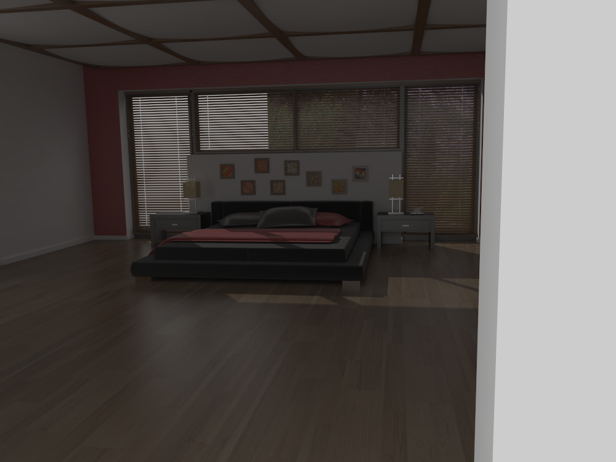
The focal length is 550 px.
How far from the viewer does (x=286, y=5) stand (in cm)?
440

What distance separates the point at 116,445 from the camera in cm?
221

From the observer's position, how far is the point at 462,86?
7.04 meters

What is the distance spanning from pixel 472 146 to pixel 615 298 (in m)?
6.68

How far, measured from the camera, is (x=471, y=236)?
731cm

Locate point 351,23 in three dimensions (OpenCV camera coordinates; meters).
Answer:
(0.39, -1.85, 4.87)

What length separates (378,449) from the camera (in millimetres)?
2146

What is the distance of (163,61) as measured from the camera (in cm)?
681

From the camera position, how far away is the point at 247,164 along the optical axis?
7.35m

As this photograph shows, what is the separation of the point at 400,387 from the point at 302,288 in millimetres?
2167

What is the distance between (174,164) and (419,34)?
393cm

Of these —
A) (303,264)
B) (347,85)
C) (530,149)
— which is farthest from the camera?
(347,85)

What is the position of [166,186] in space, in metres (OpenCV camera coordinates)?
(-2.04, -0.64, 7.90)

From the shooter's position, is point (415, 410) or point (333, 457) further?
point (415, 410)

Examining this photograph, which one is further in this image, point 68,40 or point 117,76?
point 117,76

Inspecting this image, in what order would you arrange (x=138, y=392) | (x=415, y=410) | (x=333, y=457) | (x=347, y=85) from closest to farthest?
(x=333, y=457), (x=415, y=410), (x=138, y=392), (x=347, y=85)

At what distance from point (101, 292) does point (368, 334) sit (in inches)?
99.6

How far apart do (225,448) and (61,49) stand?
214 inches

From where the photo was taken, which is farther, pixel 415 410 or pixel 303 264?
pixel 303 264

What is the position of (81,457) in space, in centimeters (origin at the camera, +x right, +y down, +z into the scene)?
(-88, 88, 212)

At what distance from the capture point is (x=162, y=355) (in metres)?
3.21

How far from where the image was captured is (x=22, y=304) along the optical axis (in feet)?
14.5

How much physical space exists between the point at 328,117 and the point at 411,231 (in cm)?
191
